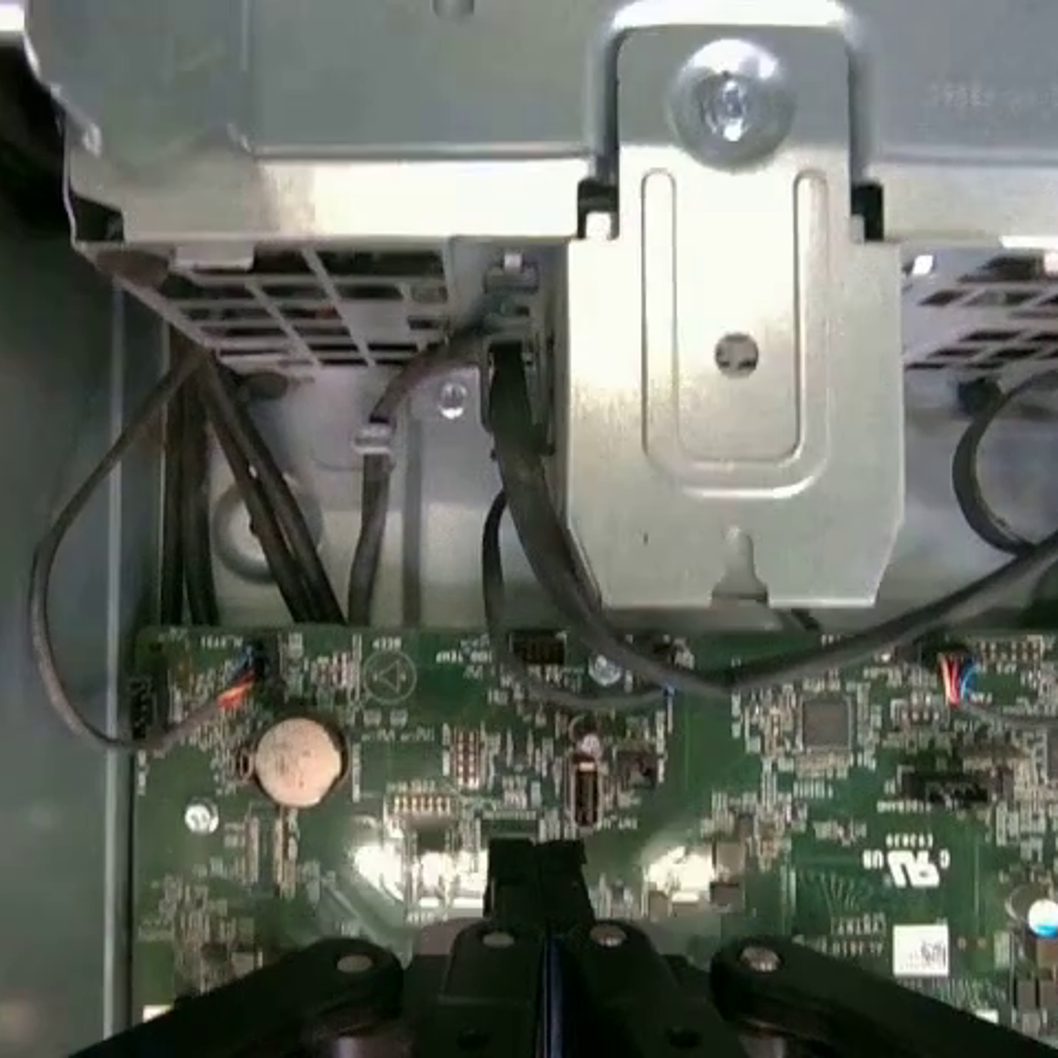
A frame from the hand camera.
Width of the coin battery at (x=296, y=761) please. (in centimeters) Around 2.0 centimeters, I'd say.
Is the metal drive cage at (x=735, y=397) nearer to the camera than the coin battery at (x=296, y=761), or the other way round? Going with the metal drive cage.
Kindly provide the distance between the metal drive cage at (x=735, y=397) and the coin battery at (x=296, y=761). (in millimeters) 128 millimeters or so.
